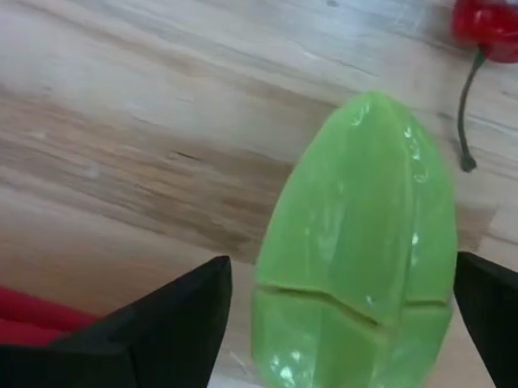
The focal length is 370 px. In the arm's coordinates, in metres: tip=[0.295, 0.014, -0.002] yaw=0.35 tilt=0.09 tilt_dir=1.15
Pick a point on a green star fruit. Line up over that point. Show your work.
Green star fruit: pixel (354, 248)
Where the gripper would land: (340, 270)
Offset right in the image: about 0.000 m
Offset up in the image: about 0.016 m
Image right, in the arm's axes = (cos(yaw), sin(yaw)) = (cos(0.35), sin(0.35)) = (0.939, 0.343)
Image up, in the arm's axes = (-sin(yaw), cos(yaw)) = (-0.343, 0.939)
Move = offset right * image right + offset up * image up = 0.000 * (0.939, 0.343) + 0.016 * (-0.343, 0.939) = (-0.005, 0.015) m
New position = tip + move = (0.295, 0.014) + (-0.005, 0.015) = (0.290, 0.029) m
Length of the move = sqrt((-0.005)^2 + 0.015^2) = 0.016 m
Lined up before the move (within 0.02 m)? 0.016 < 0.02, so yes
